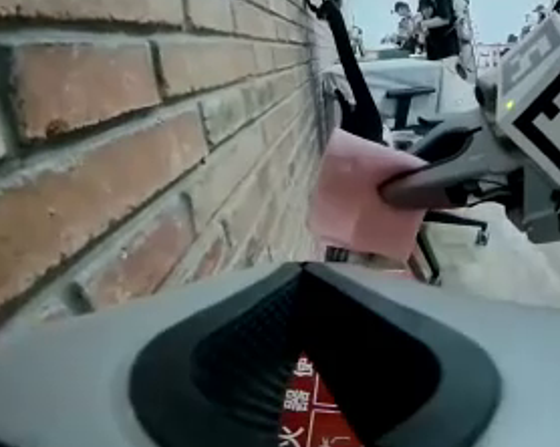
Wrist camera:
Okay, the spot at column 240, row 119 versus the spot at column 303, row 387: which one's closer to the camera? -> spot at column 303, row 387
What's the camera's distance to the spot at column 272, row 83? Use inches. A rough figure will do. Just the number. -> 20
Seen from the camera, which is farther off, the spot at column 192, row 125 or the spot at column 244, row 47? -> spot at column 244, row 47
